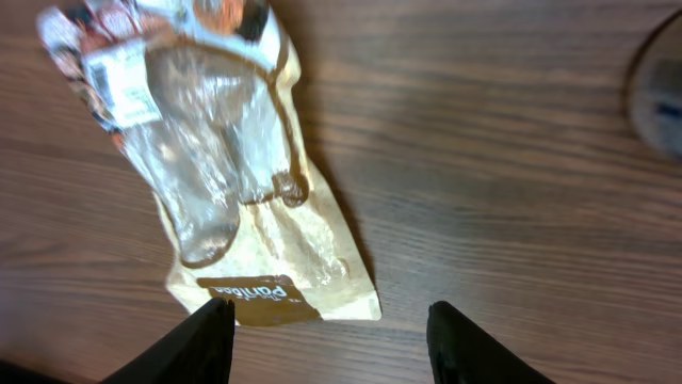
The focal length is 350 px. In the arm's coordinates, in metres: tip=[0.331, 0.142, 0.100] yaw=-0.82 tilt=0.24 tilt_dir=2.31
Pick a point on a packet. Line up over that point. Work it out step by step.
Packet: at (181, 68)
Where the gripper would land: (385, 175)
Error right in the picture: about -0.096 m
Error up in the picture: about 0.057 m
Picture right, in the arm's axes = (cos(yaw), sin(yaw)) = (cos(-0.82), sin(-0.82)) = (0.682, -0.731)
Picture up, in the arm's axes = (-sin(yaw), cos(yaw)) = (0.731, 0.682)
Move = error right * picture right + error up * picture up = -0.096 * (0.682, -0.731) + 0.057 * (0.731, 0.682) = (-0.024, 0.109) m
Goal = tip + move = (0.331, 0.142) + (-0.024, 0.109) = (0.307, 0.251) m
Length of the move = sqrt((-0.024)^2 + 0.109^2) = 0.112 m
Lined up before moving (within 0.02 m)? 0.112 >= 0.02, so no
